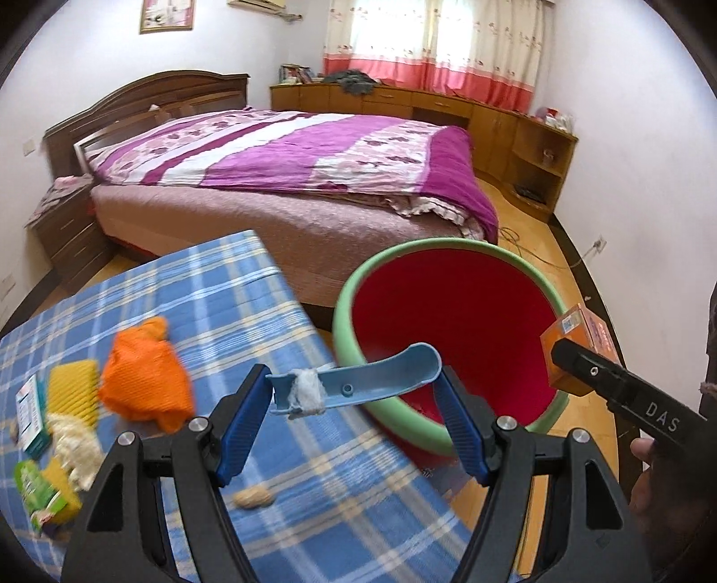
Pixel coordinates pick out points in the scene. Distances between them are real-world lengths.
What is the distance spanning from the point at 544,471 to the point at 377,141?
1.202 metres

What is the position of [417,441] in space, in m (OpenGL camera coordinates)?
(0.041, -0.097, -0.163)

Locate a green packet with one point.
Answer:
(40, 493)

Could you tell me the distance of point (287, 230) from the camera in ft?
2.200

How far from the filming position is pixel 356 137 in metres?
1.091

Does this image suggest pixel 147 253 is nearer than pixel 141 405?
No

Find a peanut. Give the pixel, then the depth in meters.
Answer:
(252, 498), 0.133 meters

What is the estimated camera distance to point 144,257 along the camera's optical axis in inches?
41.50

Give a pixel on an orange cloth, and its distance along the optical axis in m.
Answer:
[143, 377], 0.151 m

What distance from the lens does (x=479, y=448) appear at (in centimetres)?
6.3

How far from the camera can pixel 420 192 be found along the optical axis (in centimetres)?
58.5

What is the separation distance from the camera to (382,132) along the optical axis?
1183 millimetres

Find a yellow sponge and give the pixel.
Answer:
(73, 390)

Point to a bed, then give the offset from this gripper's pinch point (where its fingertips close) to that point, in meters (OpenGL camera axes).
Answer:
[291,180], offset (-0.176, 0.353, -0.561)

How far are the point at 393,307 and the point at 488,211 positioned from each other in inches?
16.33

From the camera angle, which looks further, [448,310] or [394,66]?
[394,66]

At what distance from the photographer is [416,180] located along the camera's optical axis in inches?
23.67

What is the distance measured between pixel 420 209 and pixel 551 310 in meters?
0.403

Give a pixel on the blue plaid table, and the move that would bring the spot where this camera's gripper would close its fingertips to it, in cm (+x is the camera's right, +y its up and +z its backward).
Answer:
[214,287], offset (-16.0, 4.5, -15.6)

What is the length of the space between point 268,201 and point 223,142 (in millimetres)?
864

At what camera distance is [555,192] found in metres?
1.689

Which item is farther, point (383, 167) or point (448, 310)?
point (383, 167)

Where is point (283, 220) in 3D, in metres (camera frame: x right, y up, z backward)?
(-0.182, 0.194, -0.667)
